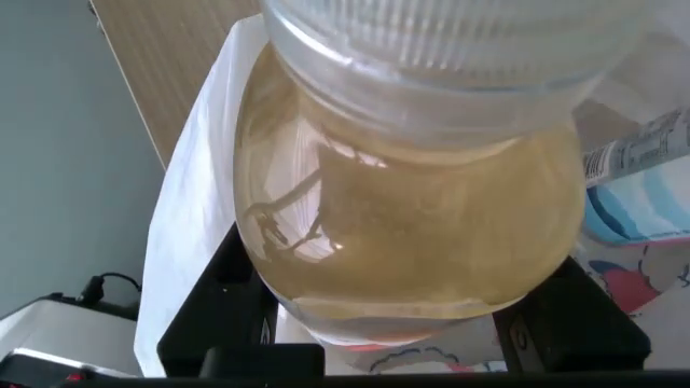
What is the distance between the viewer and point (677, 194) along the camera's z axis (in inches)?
5.30

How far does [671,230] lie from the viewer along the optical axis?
0.146 metres

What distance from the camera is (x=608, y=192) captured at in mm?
167

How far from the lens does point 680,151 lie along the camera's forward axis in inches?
5.27

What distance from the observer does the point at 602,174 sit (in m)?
0.172

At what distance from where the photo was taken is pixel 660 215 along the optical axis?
5.72 inches

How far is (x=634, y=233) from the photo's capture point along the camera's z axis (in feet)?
0.539

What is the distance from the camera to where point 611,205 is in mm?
167

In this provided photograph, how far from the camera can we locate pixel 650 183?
5.70 inches
